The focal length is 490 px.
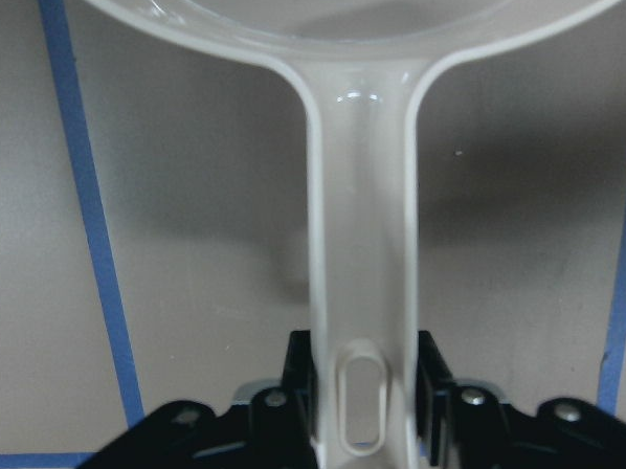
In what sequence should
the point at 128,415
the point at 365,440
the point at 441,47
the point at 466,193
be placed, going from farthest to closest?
the point at 128,415 > the point at 466,193 > the point at 441,47 > the point at 365,440

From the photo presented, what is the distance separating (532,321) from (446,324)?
0.040 metres

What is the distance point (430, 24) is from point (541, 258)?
11.2 centimetres

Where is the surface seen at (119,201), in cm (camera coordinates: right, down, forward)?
(-8.3, -1.4, 21.4)

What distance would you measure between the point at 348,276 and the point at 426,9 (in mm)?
106

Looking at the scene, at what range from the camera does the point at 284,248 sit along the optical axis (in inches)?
8.58

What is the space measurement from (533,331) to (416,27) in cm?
14.6

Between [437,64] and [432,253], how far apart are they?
0.098m

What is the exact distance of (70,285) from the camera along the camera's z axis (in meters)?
0.226

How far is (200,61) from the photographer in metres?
0.195

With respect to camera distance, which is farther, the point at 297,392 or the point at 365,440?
the point at 365,440

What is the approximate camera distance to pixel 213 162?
0.207 metres

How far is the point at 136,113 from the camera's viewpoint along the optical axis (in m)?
0.202

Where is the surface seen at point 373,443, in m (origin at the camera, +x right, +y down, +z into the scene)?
(0.018, 0.062, 0.145)

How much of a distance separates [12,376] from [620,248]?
11.48 inches

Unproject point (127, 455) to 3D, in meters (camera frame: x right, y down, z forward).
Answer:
(-0.034, 0.041, 0.091)

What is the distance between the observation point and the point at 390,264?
14.6 cm

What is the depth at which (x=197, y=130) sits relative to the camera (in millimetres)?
203

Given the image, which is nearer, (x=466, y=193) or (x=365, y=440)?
(x=365, y=440)

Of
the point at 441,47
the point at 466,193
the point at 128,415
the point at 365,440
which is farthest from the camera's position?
the point at 128,415

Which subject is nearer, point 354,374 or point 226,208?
point 354,374

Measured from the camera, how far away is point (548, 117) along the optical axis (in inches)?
7.77

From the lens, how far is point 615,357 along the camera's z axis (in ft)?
0.754
